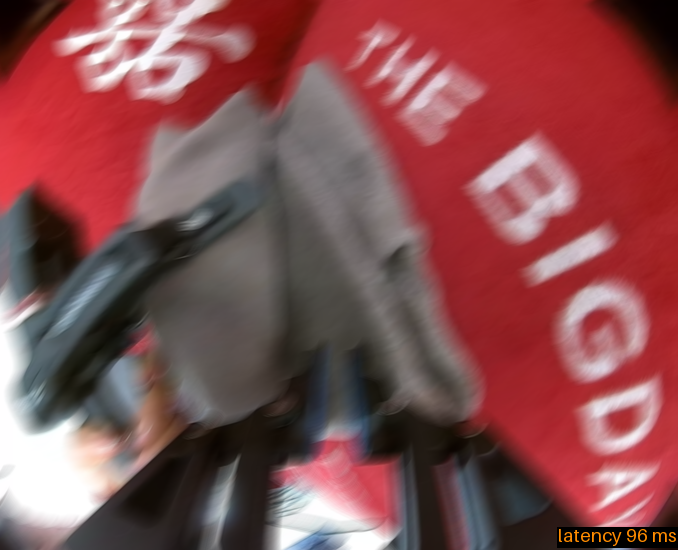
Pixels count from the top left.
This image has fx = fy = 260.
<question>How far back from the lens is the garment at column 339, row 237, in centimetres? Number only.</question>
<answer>12.4</answer>
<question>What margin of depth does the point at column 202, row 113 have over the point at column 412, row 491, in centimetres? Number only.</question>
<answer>14.7</answer>
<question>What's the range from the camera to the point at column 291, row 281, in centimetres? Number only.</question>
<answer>14.7</answer>
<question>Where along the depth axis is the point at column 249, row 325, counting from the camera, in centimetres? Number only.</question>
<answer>12.5</answer>
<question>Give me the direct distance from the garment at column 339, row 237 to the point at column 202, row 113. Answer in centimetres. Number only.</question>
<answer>21.3</answer>
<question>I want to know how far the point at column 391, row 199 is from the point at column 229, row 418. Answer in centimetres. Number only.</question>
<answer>13.5</answer>
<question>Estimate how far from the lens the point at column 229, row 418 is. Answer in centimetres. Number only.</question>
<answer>11.4</answer>
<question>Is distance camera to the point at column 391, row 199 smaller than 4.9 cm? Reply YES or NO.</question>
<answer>NO</answer>
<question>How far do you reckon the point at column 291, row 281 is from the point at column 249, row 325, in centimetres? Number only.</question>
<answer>3.6</answer>
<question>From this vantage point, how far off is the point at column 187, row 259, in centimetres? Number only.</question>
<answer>10.6</answer>
